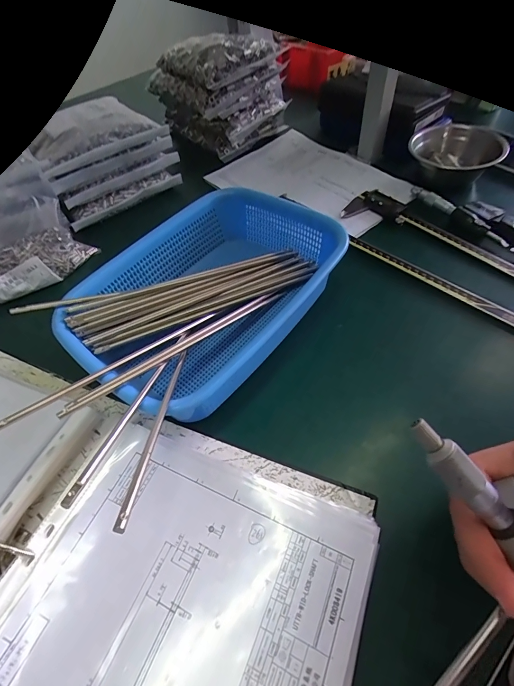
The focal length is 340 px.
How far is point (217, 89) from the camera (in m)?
0.538
